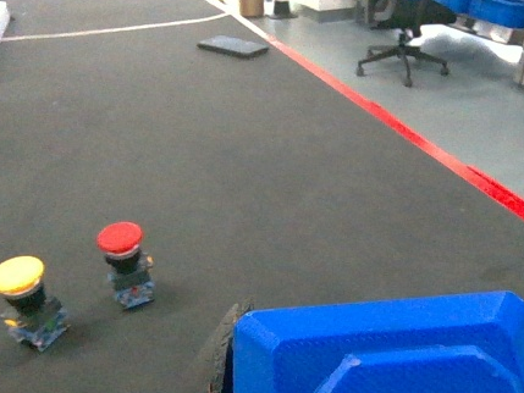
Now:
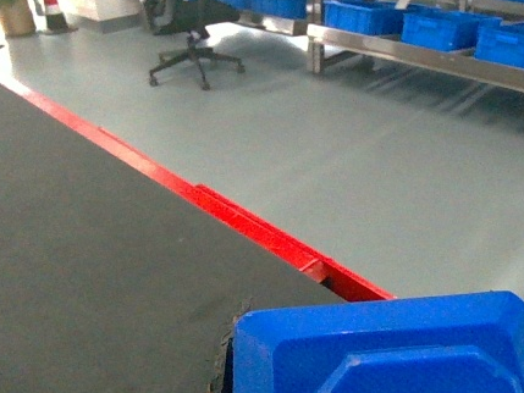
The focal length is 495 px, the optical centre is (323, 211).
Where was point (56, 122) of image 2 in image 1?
[335, 92]
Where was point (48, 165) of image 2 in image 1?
[334, 126]
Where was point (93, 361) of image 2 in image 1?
[404, 290]
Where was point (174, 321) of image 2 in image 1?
[467, 275]
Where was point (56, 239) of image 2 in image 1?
[353, 187]
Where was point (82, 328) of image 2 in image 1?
[390, 262]
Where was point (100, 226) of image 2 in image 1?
[388, 184]
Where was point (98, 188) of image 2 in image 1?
[380, 152]
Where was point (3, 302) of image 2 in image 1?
[322, 226]
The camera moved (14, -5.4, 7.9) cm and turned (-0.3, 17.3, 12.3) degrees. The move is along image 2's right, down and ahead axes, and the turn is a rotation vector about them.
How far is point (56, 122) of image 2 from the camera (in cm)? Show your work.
Same point in image 1: (335, 92)
Lens distortion: small
With the camera's turn undone = (335, 92) rotated by (0.3, -17.3, -12.3) degrees = (155, 100)
Disparity in x = 155 - 56 = 99 px
Pixels from centre = 155 - 323 = -168 px
Depth = (focal length * move right - pixels from centre * move ahead) / disparity = (495 * 14 - (-168) * 7.9) / 99 = (6930 - (-1327.2)) / 99 = 8257.2 / 99 = 83.4 cm
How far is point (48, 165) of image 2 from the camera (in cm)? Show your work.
Same point in image 1: (334, 126)
Lens distortion: small
With the camera's turn undone = (334, 126) rotated by (0.3, -17.3, -12.3) degrees = (162, 136)
Disparity in x = 162 - 48 = 114 px
Pixels from centre = 162 - 323 = -161 px
Depth = (focal length * move right - pixels from centre * move ahead) / disparity = (495 * 14 - (-161) * 7.9) / 114 = (6930 - (-1271.9)) / 114 = 8201.9 / 114 = 71.9 cm
